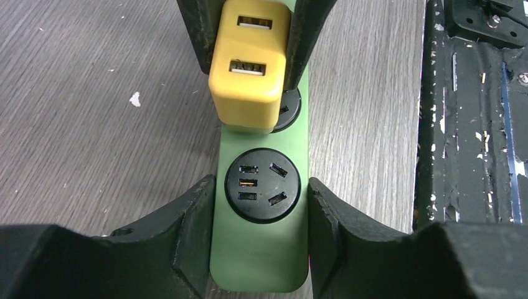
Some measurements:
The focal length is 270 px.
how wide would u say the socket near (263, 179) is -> 1.4in
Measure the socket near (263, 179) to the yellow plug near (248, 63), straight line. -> 2.2in
